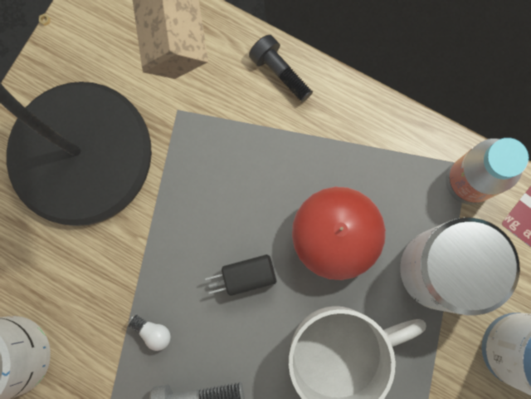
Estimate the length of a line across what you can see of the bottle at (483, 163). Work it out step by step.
Actual size ~ 4.3 cm
Edges: (475, 146), (499, 194)
Size in the image = sqrt((499 - 475)**2 + (194 - 146)**2) = 54 px
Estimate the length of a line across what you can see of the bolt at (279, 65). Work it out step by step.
Actual size ~ 7.1 cm
Edges: (256, 42), (309, 95)
Size in the image = sqrt((309 - 256)**2 + (95 - 42)**2) = 75 px
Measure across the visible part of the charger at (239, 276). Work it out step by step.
Actual size ~ 2.7 cm
Edges: (236, 263), (244, 292)
Size in the image = sqrt((244 - 236)**2 + (292 - 263)**2) = 30 px
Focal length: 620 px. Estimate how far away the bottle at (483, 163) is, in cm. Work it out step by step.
Distance from the camera = focal length * actual size / size in the image = 620 * 4.3 / 54 = 49.4 cm
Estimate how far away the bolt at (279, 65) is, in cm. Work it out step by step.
Distance from the camera = focal length * actual size / size in the image = 620 * 7.1 / 75 = 58.7 cm
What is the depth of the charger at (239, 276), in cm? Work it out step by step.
Distance from the camera = focal length * actual size / size in the image = 620 * 2.7 / 30 = 55.8 cm
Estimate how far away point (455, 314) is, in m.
0.573
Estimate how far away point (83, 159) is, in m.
0.594
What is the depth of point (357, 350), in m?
0.568
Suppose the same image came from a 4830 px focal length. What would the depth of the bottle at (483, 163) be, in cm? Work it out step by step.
Distance from the camera = focal length * actual size / size in the image = 4830 * 4.3 / 54 = 384.6 cm
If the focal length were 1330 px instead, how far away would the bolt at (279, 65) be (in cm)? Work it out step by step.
Distance from the camera = focal length * actual size / size in the image = 1330 * 7.1 / 75 = 125.9 cm
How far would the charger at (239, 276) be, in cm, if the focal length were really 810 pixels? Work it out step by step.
Distance from the camera = focal length * actual size / size in the image = 810 * 2.7 / 30 = 72.9 cm
